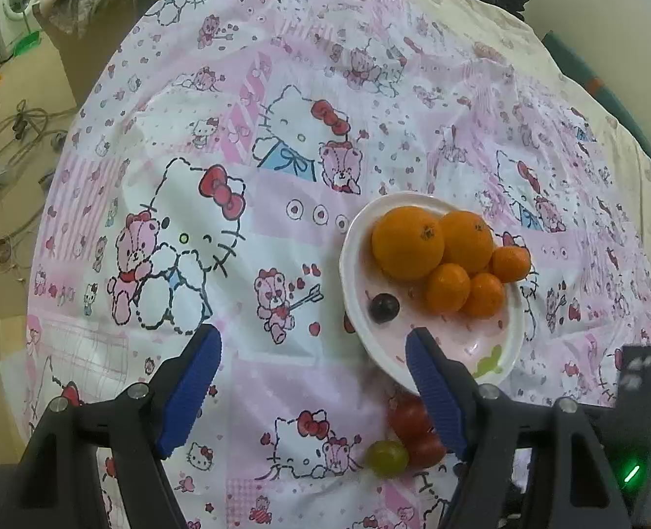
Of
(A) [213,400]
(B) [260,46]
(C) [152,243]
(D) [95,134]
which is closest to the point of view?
(A) [213,400]

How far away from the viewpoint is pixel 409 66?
1.267ft

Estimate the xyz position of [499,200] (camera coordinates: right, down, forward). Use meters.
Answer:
(0.226, -0.080, 0.338)

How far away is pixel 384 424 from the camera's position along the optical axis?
0.204m

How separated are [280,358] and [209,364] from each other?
0.099 meters

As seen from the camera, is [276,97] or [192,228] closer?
[192,228]

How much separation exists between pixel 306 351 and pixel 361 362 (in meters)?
0.043

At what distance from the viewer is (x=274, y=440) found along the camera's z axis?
0.170 metres

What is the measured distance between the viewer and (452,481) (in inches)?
7.46

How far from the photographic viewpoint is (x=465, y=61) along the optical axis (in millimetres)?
407

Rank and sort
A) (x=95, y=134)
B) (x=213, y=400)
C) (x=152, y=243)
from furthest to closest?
(x=95, y=134)
(x=152, y=243)
(x=213, y=400)

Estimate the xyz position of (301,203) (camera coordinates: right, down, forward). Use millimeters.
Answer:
(-20, -50, 245)

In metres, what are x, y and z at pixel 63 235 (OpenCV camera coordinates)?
(-0.232, -0.023, 0.191)

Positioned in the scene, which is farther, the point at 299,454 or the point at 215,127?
the point at 215,127

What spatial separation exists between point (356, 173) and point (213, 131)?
0.459 feet

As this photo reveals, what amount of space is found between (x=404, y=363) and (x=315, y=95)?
29.4 cm

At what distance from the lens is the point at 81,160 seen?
0.668 ft

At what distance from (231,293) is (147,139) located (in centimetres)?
15.6

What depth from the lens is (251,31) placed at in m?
0.309

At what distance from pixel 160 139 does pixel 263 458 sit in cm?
26.1

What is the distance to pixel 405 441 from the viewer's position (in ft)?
0.637

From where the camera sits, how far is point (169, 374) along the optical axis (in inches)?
3.18

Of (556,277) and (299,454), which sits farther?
(556,277)
